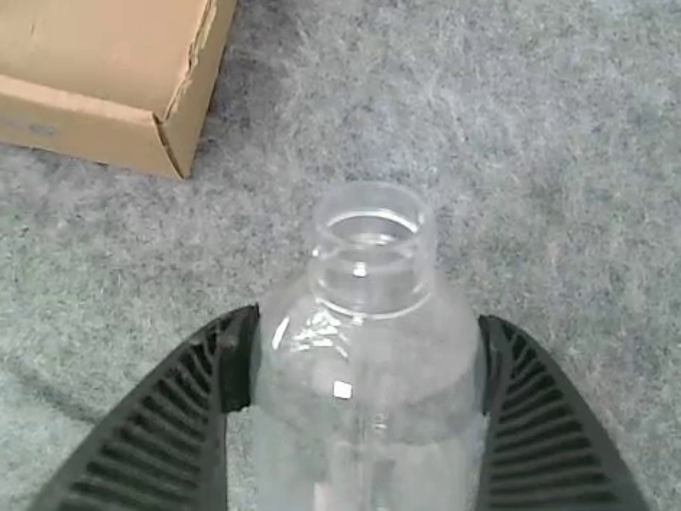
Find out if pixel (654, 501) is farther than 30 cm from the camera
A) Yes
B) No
B
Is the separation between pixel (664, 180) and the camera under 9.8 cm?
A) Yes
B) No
B
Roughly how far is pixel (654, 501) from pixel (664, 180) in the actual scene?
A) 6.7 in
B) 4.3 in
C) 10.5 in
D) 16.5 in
B
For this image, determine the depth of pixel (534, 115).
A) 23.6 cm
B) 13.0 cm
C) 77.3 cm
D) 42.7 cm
A
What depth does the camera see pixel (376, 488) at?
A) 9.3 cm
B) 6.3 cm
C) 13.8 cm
C
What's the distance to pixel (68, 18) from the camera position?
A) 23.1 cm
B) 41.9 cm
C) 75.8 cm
A
